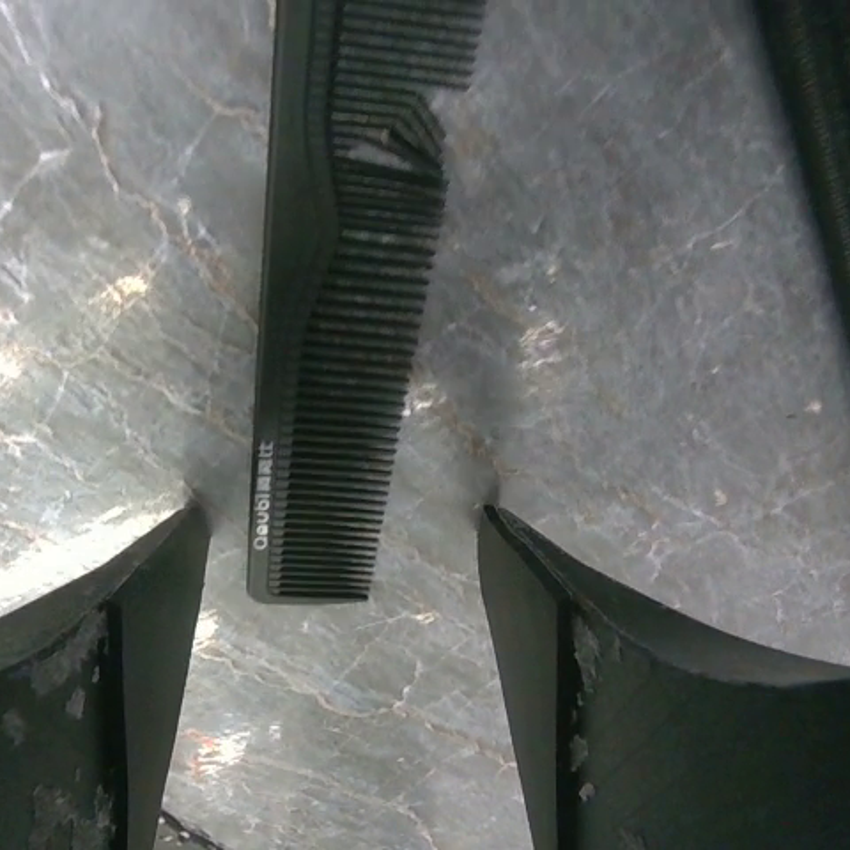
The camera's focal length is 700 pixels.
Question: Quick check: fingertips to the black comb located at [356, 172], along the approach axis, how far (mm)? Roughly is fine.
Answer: 17 millimeters

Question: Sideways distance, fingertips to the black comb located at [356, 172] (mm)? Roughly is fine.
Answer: 3 millimeters right

